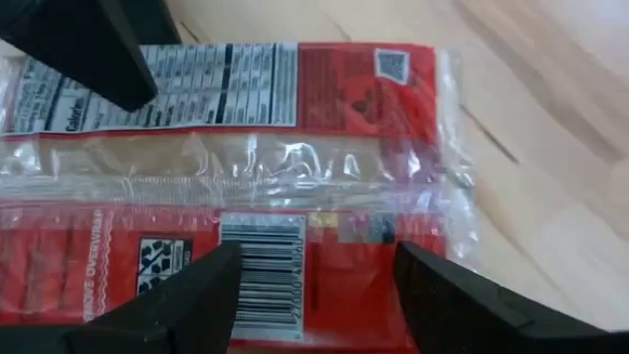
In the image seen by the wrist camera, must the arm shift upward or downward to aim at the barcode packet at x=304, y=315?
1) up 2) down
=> 2)
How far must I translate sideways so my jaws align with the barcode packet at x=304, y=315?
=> 0.4 centimeters left
